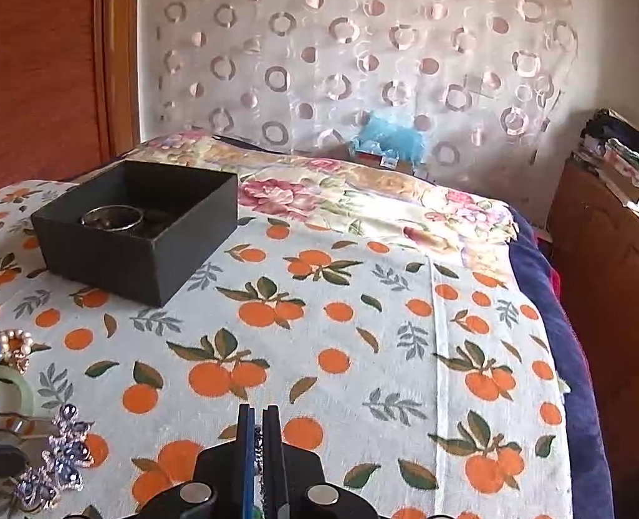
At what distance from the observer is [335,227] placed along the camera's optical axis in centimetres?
100.7

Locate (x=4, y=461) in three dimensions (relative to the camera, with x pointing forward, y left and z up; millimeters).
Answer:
(97, 123, -76)

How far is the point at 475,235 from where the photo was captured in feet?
3.71

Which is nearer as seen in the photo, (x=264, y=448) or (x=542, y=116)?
(x=264, y=448)

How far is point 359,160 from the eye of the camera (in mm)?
1845

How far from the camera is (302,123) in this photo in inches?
80.40

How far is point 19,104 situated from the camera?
0.80 m

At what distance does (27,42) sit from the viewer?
2.450ft

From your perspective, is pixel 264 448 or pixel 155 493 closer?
pixel 264 448

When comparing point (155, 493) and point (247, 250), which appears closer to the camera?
point (155, 493)

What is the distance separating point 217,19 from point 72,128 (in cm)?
119.0

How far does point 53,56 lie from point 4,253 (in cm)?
101.0

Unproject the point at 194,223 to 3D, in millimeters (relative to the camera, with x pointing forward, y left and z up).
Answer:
(266, 89, 28)

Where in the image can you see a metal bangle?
(111, 217)

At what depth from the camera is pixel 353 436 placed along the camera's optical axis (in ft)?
0.62

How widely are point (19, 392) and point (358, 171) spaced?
51.22 inches

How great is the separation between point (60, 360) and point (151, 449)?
9.4cm

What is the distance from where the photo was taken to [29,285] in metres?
0.25
